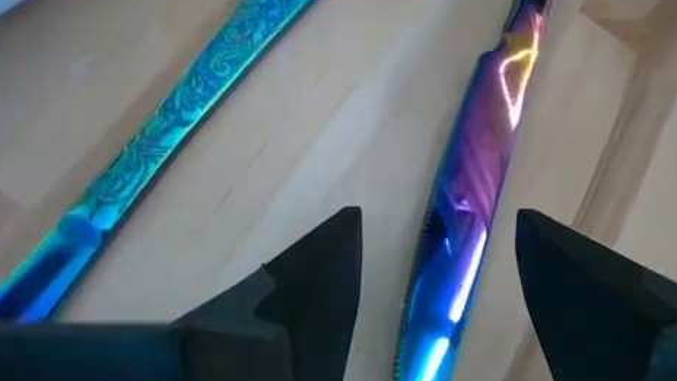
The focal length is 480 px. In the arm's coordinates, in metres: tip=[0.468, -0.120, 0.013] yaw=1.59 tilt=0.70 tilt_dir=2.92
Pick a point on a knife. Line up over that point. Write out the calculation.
Knife: at (473, 170)
Going straight down, the gripper lands at: (429, 240)
Gap right in the image ≈ 0.012 m
Gap up in the image ≈ 0.020 m
Image right, in the arm's axes = (cos(yaw), sin(yaw)) = (cos(1.59), sin(1.59)) = (-0.019, 1.000)
Image up, in the arm's axes = (-sin(yaw), cos(yaw)) = (-1.000, -0.019)
Move = gap right * image right + gap up * image up = 0.012 * (-0.019, 1.000) + 0.020 * (-1.000, -0.019) = (-0.020, 0.012) m
New position = tip + move = (0.468, -0.120) + (-0.020, 0.012) = (0.448, -0.108) m
Distance to move = sqrt((-0.020)^2 + 0.012^2) = 0.023 m
Lined up before moving (within 0.02 m)? 0.023 >= 0.02, so no
